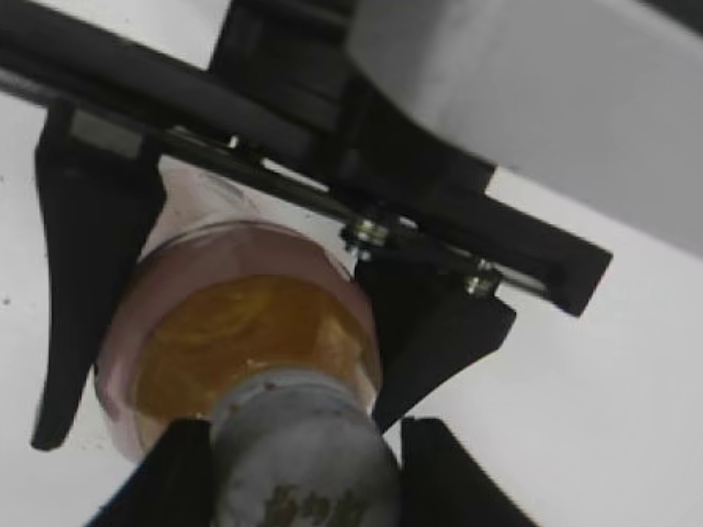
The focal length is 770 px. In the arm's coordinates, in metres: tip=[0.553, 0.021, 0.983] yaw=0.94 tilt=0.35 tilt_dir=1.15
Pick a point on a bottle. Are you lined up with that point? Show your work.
Bottle: at (244, 330)
Going straight down, the gripper lands at: (308, 481)
Gap right in the picture ≈ -0.002 m
Gap up in the picture ≈ 0.017 m
Picture right, in the arm's axes = (cos(yaw), sin(yaw)) = (cos(0.94), sin(0.94)) = (0.590, 0.808)
Picture up, in the arm's axes = (-sin(yaw), cos(yaw)) = (-0.808, 0.590)
Move = gap right × picture right + gap up × picture up = -0.002 × (0.590, 0.808) + 0.017 × (-0.808, 0.590) = (-0.015, 0.008) m
New position = tip + move = (0.553, 0.021) + (-0.015, 0.008) = (0.538, 0.029) m
Distance to move = √((-0.015)² + 0.008²) = 0.017 m
Lined up (within 0.02 m)? 0.017 < 0.02, so yes
